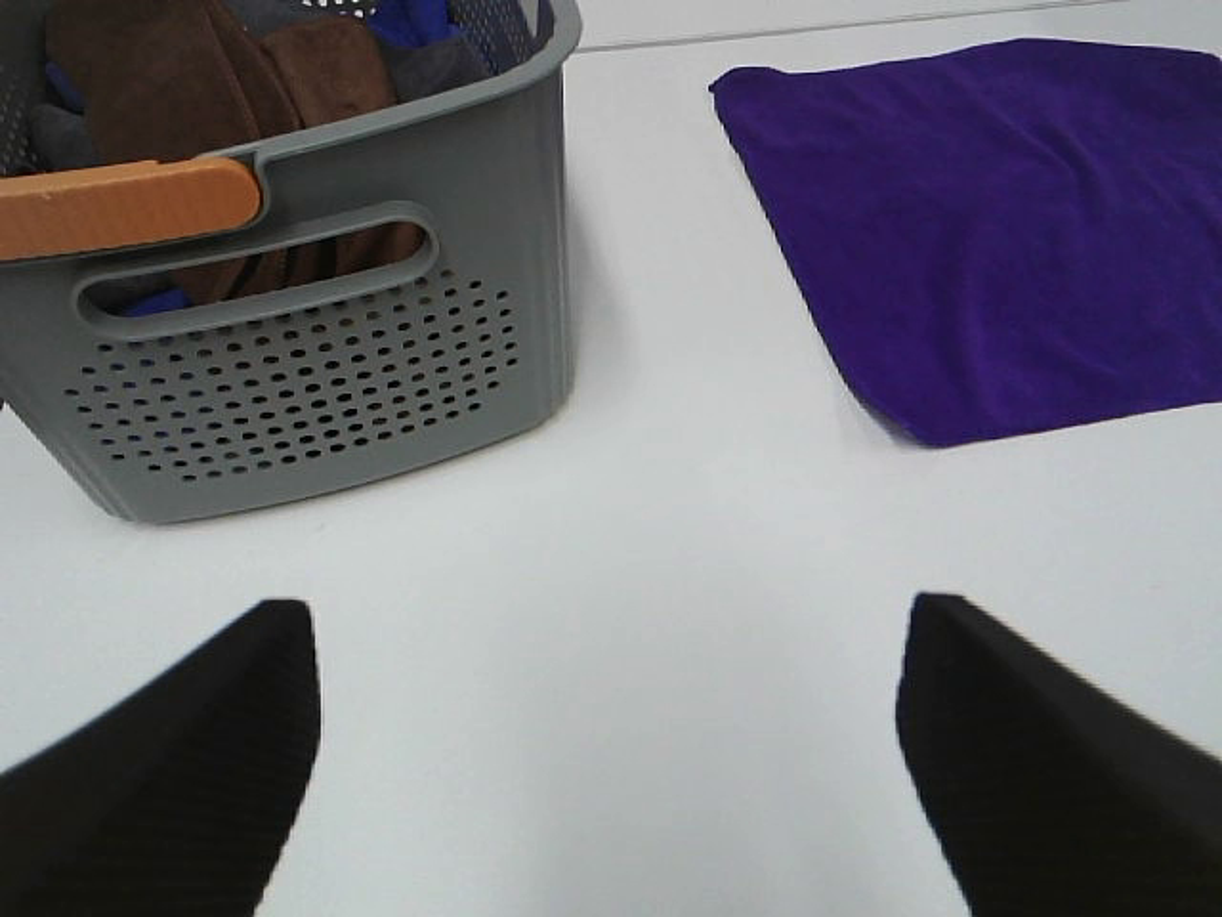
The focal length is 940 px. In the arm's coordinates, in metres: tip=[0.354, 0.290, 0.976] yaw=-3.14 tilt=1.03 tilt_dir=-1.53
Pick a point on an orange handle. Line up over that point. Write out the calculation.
Orange handle: at (126, 205)
Spot straight below the gripper: below the image
Gap right in the image ≈ -0.145 m
Gap up in the image ≈ 0.175 m
Image right, in the arm's axes = (cos(yaw), sin(yaw)) = (cos(-3.14), sin(-3.14)) = (-1.000, -0.002)
Image up, in the arm's axes = (-sin(yaw), cos(yaw)) = (0.002, -1.000)
Move = gap right × image right + gap up × image up = -0.145 × (-1.000, -0.002) + 0.175 × (0.002, -1.000) = (0.145, -0.175) m
Goal = tip + move = (0.354, 0.290) + (0.145, -0.175) = (0.499, 0.115) m
Distance to move = √(0.145² + (-0.175)²) = 0.227 m
Lined up before the move (within 0.02 m)? 0.227 ≥ 0.02, so no
